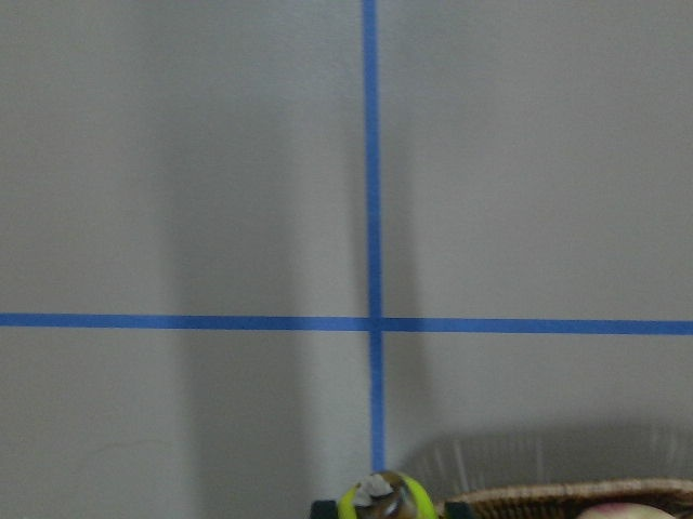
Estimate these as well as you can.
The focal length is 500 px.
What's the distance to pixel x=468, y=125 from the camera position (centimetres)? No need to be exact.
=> Close to 35 cm.
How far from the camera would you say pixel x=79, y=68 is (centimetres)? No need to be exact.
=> It's roughly 36 cm from the lens.
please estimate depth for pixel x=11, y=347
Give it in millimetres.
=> Maybe 380 mm.
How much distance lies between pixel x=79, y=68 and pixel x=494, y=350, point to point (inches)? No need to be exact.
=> That's roughly 14 in.
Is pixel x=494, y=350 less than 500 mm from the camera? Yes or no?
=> Yes.
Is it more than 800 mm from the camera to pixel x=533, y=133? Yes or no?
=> No.
